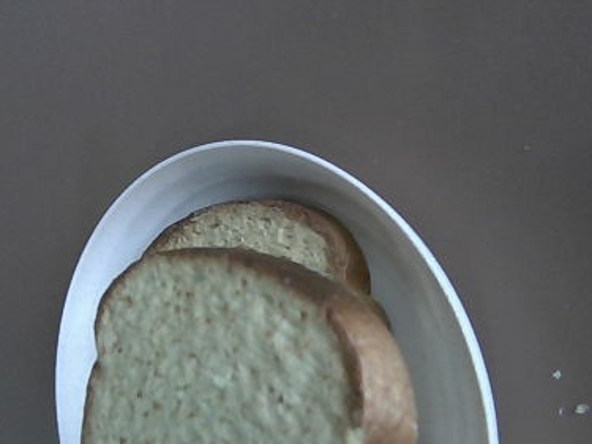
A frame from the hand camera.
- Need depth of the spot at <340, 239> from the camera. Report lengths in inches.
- Estimated at 10.0 inches.
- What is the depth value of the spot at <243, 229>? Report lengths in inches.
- Around 10.7 inches.
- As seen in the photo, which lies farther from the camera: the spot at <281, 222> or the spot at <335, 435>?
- The spot at <281, 222> is farther.
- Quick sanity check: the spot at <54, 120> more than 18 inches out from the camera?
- no
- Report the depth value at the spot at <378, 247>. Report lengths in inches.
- Approximately 9.9 inches.
